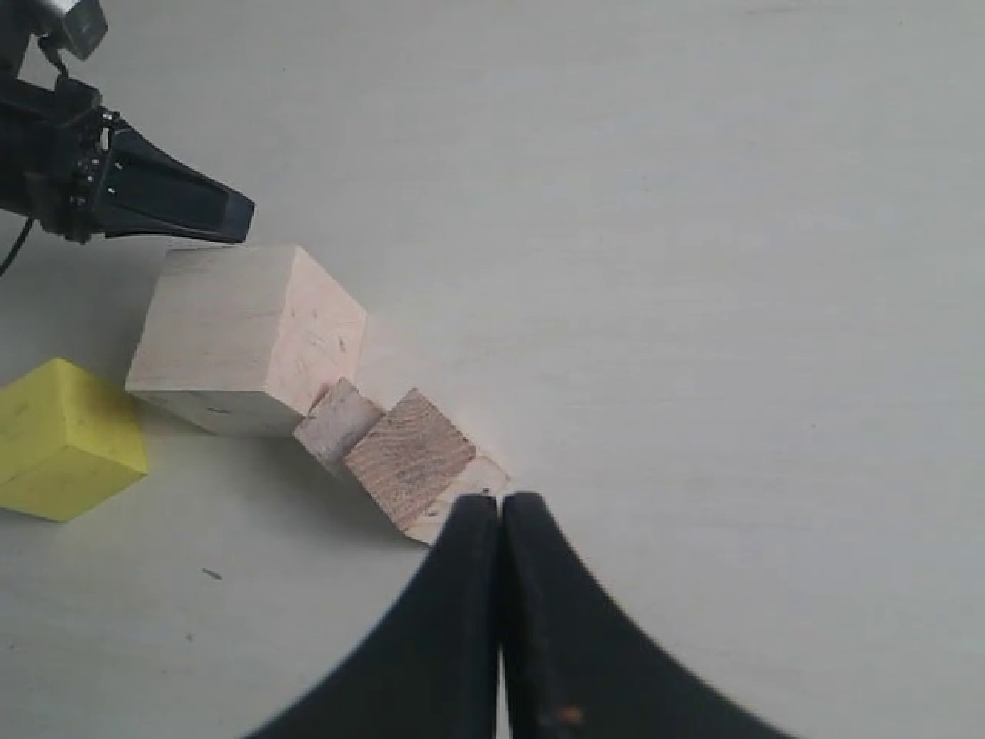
**How far must the arm move sideways so the gripper is aligned with the mid cube located at column 411, row 461? Give it in cm. Use a full sentence.**
The side-to-side move that centers the gripper on the mid cube located at column 411, row 461 is 3.5 centimeters to the left.

**10 centimeters forward along the gripper axis — would that still leave it short of the mid cube located at column 411, row 461?**
yes

